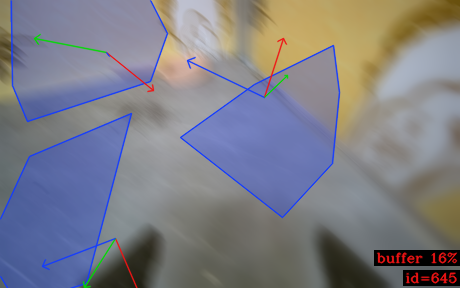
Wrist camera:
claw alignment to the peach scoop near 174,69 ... left: 14.1 centimetres, then up: 6.9 centimetres
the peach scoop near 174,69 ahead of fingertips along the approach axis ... 33.4 centimetres
